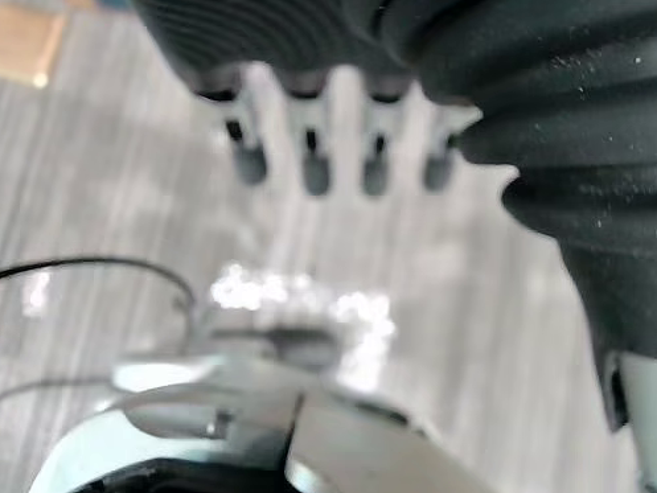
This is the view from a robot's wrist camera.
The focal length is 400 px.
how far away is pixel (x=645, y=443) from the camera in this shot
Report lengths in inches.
Roughly 4.3 in
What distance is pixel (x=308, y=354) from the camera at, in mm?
Roughly 555 mm
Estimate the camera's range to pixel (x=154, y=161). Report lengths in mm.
Roughly 587 mm
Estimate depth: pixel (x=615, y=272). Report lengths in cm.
Roughly 9.2 cm
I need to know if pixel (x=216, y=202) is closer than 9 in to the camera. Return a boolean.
False
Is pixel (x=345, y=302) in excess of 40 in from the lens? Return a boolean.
False
